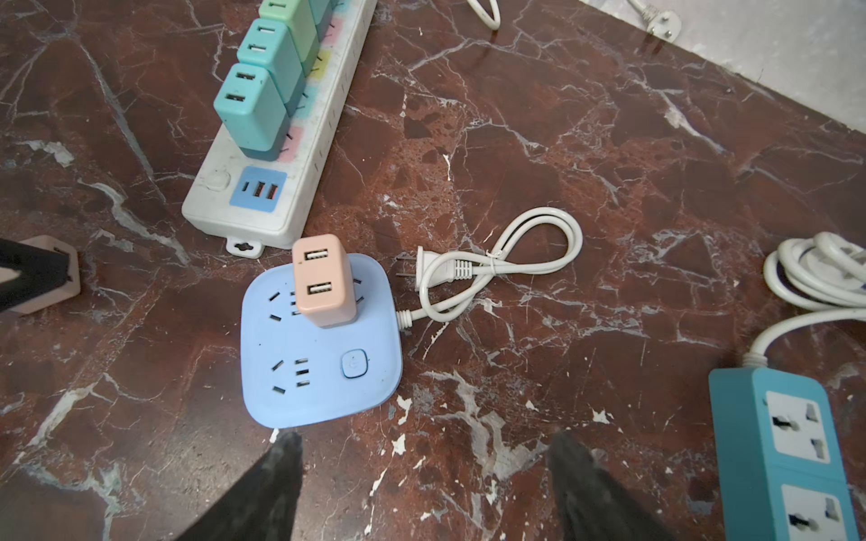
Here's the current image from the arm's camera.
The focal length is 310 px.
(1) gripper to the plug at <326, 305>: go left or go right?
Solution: left
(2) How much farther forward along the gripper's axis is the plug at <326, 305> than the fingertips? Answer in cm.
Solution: approx. 7.3 cm
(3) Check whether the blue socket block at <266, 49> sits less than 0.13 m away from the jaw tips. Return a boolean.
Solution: false
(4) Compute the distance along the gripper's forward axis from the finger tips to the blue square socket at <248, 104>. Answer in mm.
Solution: approx. 161 mm
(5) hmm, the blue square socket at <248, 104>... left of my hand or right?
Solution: left
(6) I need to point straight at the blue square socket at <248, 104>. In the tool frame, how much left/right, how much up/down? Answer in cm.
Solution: 10.9 cm left and 9.0 cm up
